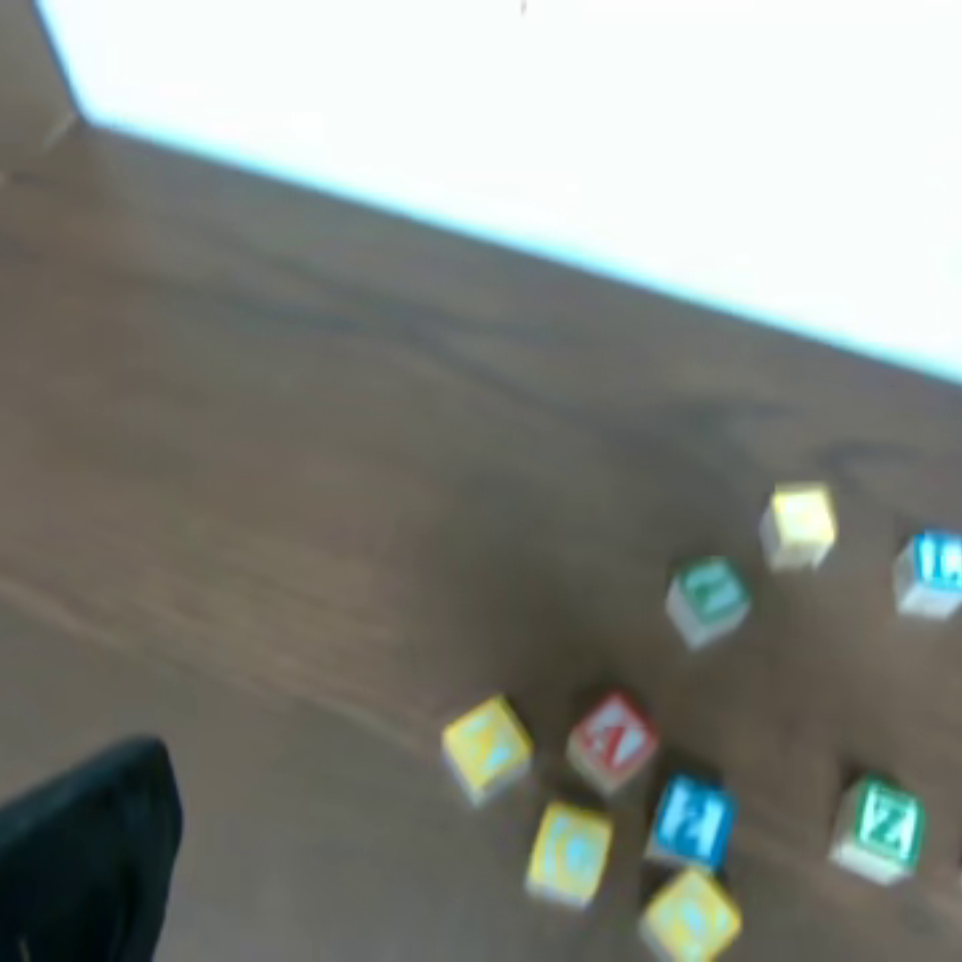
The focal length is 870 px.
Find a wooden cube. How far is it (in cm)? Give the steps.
Location: (573, 840)
Endpoints: (536, 846), (606, 865)
Size in pixels = √((606 - 536)² + (865 - 846)²) = 73 px
True size ≈ 3.0 cm
Distance from the camera = focal length × true size / size in pixels = 870 × 3.0 / 73 = 35.8 cm
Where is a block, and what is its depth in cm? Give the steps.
Location: (485, 738)
Endpoints: (465, 714), (509, 784)
Size in pixels = √((509 - 465)² + (784 - 714)²) = 83 px
True size ≈ 3.6 cm
Distance from the camera = focal length × true size / size in pixels = 870 × 3.6 / 83 = 37.7 cm
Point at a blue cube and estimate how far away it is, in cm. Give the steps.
Location: (698, 811)
Endpoints: (682, 864), (702, 784)
Size in pixels = √((702 - 682)² + (864 - 784)²) = 82 px
True size ≈ 3.4 cm
Distance from the camera = focal length × true size / size in pixels = 870 × 3.4 / 82 = 36.1 cm
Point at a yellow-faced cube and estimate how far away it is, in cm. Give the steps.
Location: (800, 522)
Endpoints: (798, 485), (798, 567)
Size in pixels = 567 - 485 = 82 px
True size ≈ 4.6 cm
Distance from the camera = focal length × true size / size in pixels = 870 × 4.6 / 82 = 48.8 cm
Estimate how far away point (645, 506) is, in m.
0.502
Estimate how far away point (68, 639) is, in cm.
42.1
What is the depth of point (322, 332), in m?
0.552
